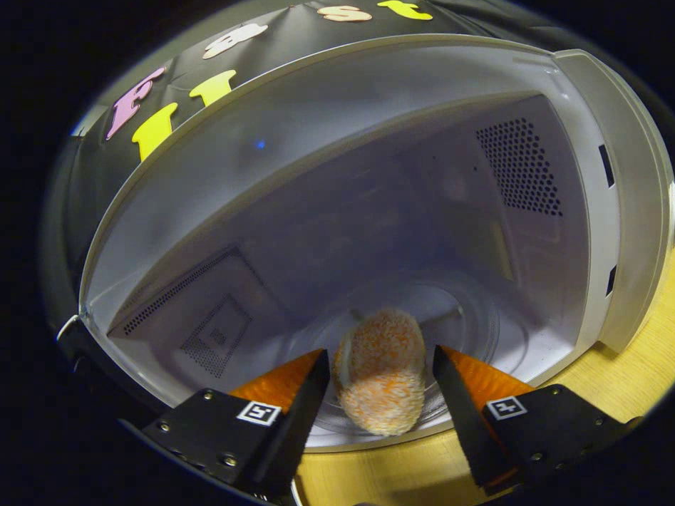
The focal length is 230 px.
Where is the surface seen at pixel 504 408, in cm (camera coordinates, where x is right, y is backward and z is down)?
(5.3, -4.4, 6.1)

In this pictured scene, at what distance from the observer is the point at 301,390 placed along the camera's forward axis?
8.5 cm

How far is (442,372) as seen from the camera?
0.10 meters

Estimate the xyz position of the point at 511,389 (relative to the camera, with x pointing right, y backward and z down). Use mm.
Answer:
(69, -57, 66)

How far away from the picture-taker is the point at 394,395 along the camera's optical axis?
0.09 meters

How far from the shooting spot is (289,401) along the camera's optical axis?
0.07m

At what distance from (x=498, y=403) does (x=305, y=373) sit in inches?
3.57

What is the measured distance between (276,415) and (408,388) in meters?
0.07

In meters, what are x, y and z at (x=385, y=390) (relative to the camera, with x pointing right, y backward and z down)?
(0.021, -0.096, 0.081)

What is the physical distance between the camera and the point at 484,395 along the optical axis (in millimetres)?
59

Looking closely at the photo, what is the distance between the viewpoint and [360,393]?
100 millimetres

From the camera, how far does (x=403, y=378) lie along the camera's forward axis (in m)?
0.10

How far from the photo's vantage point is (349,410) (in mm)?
99

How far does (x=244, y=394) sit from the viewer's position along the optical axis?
3.04 inches
